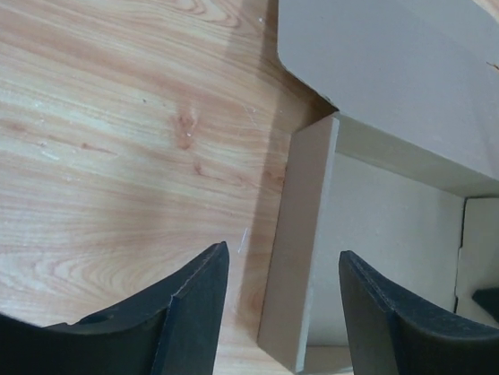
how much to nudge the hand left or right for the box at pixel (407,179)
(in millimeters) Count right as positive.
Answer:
128
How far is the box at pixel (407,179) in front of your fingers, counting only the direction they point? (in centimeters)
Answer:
18.7
